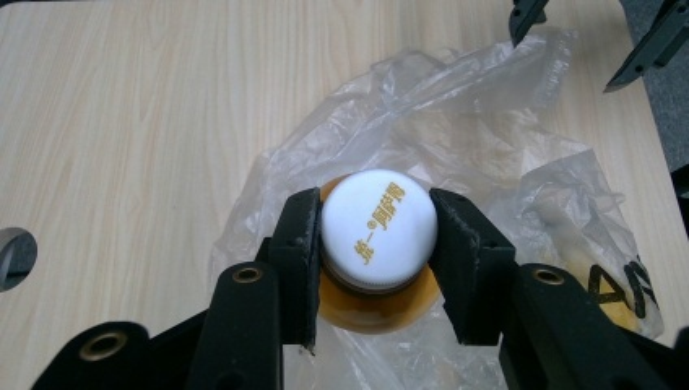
Measured across, the white cap at (379, 223) comes to 2.9 centimetres.
The white cap at (379, 223) appears at a camera distance of 9.0 centimetres.
